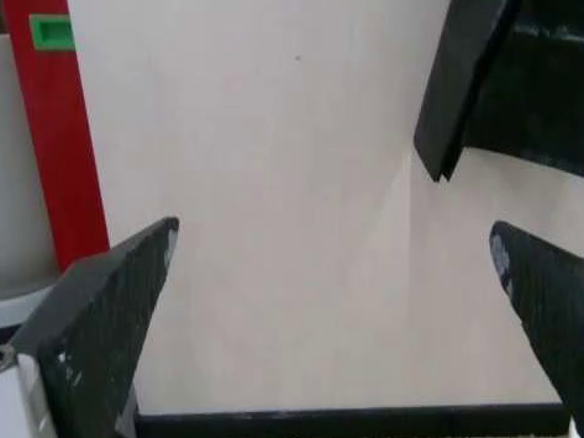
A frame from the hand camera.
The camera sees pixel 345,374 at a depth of sixty-five centimetres.
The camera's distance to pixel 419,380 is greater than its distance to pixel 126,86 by fourteen centimetres.
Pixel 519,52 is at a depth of forty-four centimetres.
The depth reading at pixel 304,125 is fifty-three centimetres.
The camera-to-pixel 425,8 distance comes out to forty-eight centimetres.
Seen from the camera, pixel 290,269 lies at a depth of sixty centimetres.
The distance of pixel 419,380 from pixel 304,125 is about thirty-eight centimetres.
